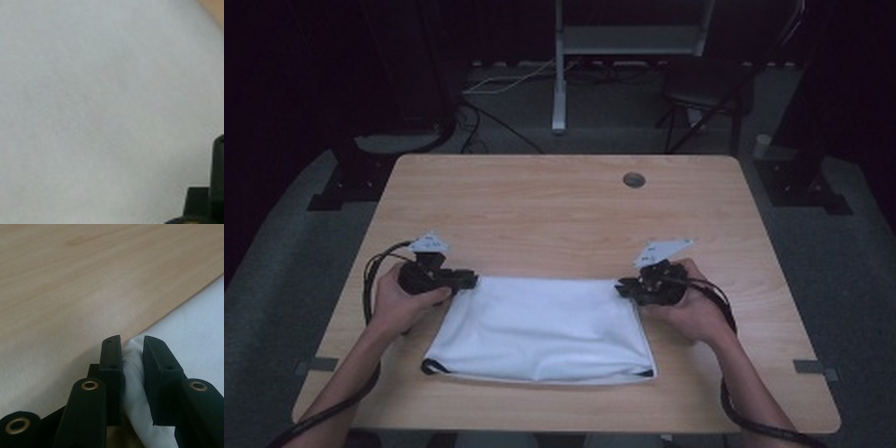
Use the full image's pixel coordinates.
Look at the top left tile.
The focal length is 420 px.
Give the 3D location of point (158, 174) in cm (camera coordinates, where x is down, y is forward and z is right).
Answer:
(1.4, 9.4, 1.0)

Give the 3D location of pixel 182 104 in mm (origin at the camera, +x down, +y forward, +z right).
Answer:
(-2, 102, 17)

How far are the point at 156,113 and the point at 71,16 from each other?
42mm

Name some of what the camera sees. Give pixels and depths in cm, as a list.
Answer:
- cloth [12,98]: 11.1 cm

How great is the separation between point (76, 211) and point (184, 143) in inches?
1.08

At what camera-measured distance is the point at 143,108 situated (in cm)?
10.2

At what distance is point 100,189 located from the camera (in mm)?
96

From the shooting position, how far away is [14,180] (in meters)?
0.102

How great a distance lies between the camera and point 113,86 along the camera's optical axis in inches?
4.23

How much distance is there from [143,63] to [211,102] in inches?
0.82

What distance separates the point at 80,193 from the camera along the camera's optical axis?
0.097 m

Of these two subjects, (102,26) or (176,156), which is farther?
(102,26)

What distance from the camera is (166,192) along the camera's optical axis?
92 mm

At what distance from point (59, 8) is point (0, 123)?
0.039 metres

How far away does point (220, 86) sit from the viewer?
0.105 m

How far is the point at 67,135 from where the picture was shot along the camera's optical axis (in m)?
0.103
